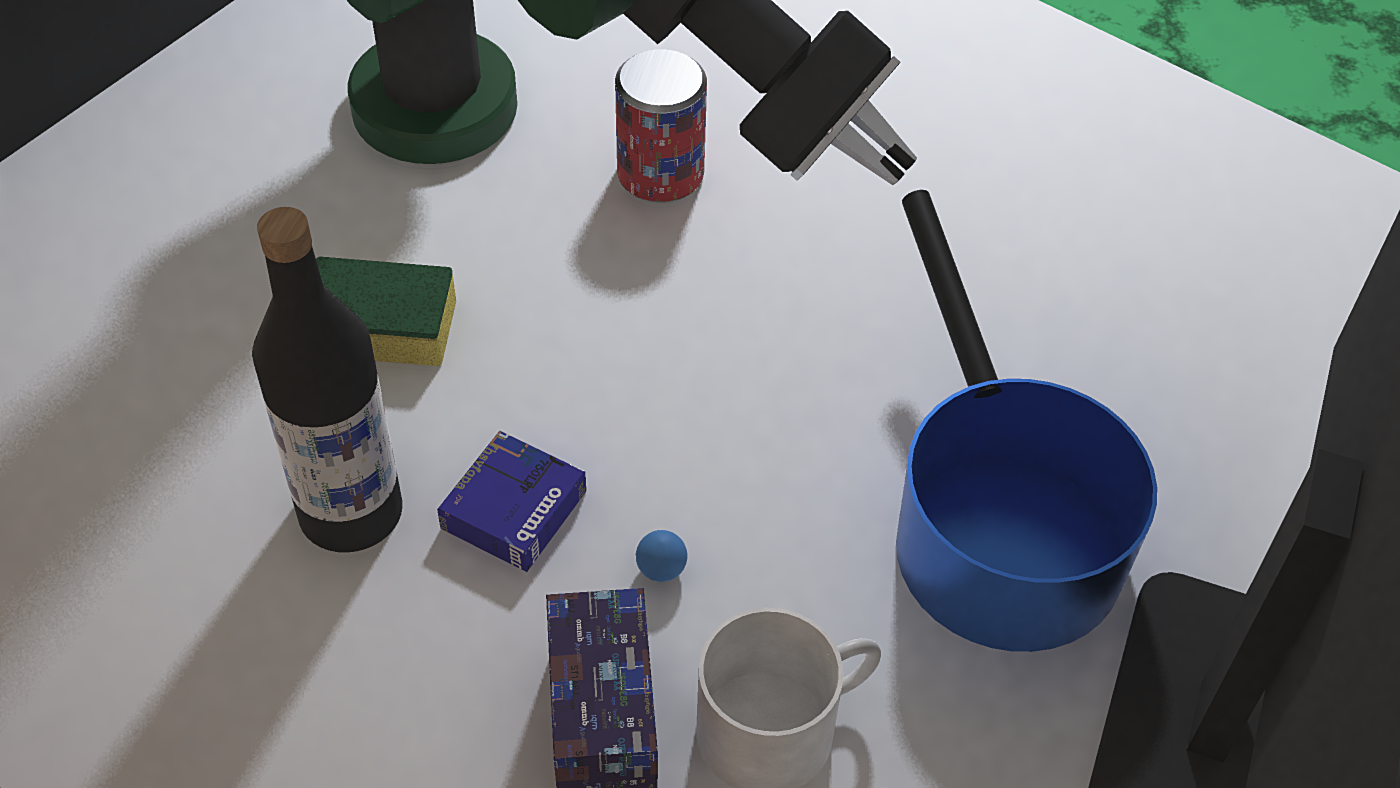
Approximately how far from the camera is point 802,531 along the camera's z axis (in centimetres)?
129.5

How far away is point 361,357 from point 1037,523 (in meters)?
0.503

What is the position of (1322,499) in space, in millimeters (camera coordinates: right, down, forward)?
(343, 58, 980)

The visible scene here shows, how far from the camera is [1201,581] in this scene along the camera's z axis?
1264 mm

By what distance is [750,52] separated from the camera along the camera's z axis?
3.436 feet

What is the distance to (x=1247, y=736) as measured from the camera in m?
1.190

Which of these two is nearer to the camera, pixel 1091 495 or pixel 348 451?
pixel 348 451

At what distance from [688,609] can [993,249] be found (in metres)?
0.428

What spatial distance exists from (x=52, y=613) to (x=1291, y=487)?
901mm

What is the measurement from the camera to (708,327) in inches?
55.57

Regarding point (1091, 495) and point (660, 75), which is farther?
point (660, 75)

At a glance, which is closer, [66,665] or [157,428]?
[66,665]

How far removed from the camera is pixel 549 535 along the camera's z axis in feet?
4.195

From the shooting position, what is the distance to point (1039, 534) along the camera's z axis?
1.293 metres

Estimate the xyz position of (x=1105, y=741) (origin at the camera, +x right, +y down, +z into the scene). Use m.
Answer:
(0.270, 0.231, 1.186)

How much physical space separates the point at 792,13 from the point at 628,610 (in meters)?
0.704

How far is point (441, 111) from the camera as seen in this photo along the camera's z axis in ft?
4.939

